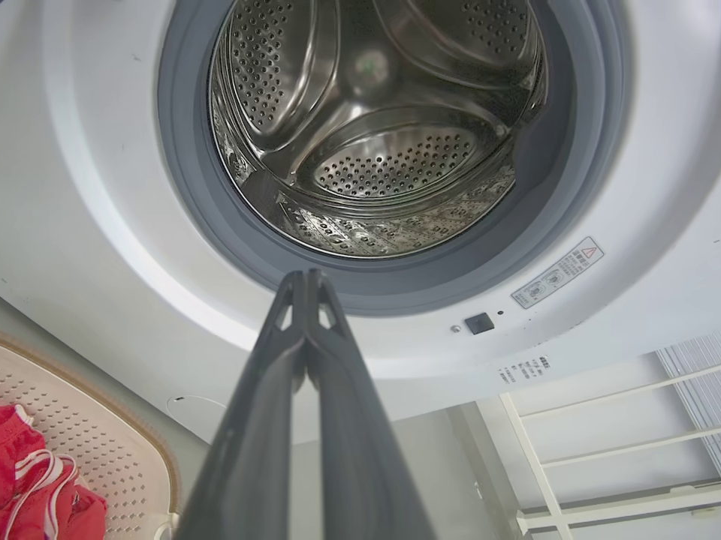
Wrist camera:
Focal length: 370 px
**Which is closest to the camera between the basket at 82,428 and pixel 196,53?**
pixel 196,53

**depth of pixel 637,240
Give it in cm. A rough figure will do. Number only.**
32

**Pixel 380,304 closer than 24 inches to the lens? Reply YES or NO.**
YES.

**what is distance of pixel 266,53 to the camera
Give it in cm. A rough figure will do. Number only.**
58

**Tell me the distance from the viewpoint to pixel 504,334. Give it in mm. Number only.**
392

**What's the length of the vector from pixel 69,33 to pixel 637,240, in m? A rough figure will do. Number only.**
0.46

